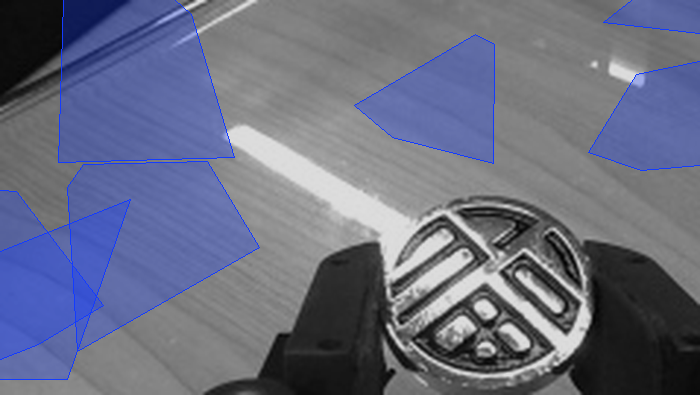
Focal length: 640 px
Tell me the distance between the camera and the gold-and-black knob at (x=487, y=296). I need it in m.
around 0.089 m
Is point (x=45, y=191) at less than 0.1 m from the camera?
no
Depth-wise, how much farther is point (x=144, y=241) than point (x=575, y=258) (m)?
around 0.084 m
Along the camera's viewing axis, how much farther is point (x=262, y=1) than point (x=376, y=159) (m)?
around 0.045 m
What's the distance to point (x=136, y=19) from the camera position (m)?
around 0.227 m
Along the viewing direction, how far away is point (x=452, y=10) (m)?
around 0.208 m
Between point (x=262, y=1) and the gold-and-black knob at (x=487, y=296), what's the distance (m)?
around 0.163 m
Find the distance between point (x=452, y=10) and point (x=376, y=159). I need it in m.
around 0.064 m
